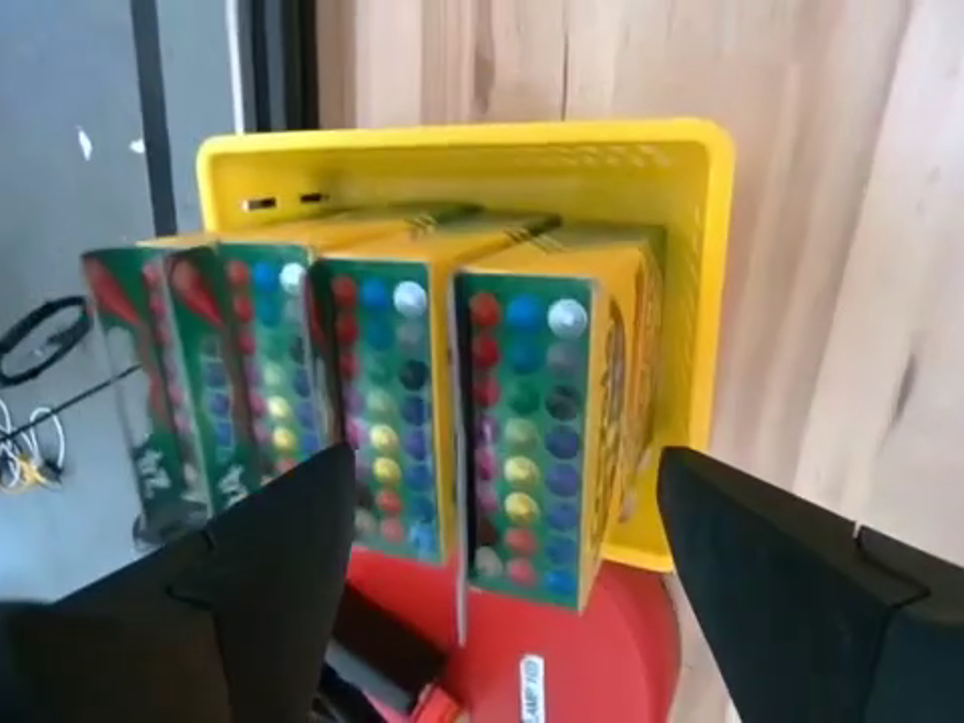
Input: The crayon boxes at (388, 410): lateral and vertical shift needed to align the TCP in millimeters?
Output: Just 23 millimeters to the left and 1 millimeter up.
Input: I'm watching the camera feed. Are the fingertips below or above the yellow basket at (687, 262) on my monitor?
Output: The fingertips appear below the yellow basket at (687, 262) in the picture.
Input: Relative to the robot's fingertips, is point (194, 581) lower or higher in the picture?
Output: Point (194, 581) is lower in the picture.
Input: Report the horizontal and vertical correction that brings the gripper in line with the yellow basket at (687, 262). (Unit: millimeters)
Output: Move the gripper 44 millimeters to the right and 27 millimeters up.
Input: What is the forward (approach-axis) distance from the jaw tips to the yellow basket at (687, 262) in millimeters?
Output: The yellow basket at (687, 262) is 54 millimeters ahead.
